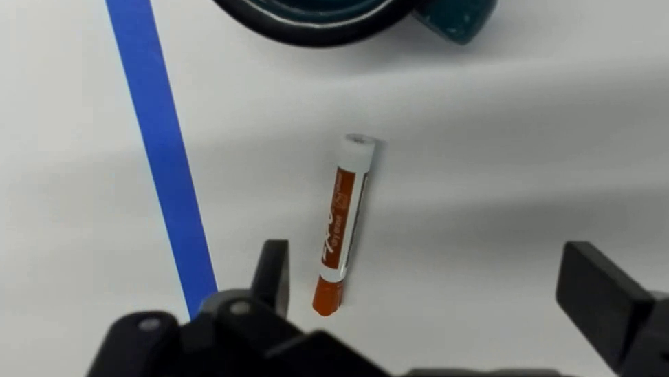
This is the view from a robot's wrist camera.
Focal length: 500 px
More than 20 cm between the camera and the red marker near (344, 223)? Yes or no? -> Yes.
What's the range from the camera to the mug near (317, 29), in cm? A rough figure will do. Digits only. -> 18
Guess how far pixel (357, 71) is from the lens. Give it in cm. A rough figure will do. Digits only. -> 28
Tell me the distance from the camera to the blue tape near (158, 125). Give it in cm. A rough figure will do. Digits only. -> 30
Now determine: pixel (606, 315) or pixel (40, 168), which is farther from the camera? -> pixel (40, 168)
